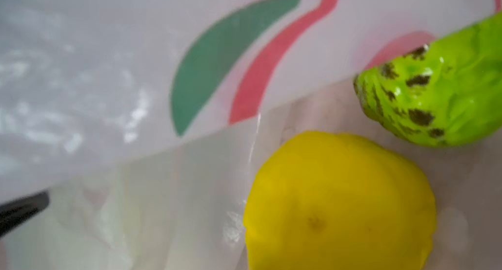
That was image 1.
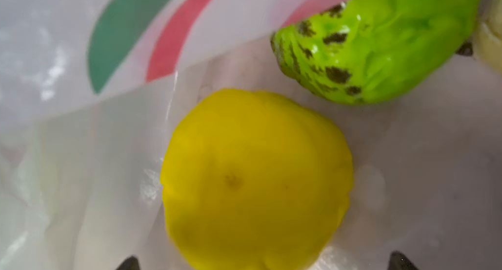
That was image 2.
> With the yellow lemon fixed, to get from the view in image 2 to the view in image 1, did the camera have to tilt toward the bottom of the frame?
no
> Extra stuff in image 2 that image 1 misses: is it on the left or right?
right
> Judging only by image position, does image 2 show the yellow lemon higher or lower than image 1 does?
higher
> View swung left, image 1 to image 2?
no
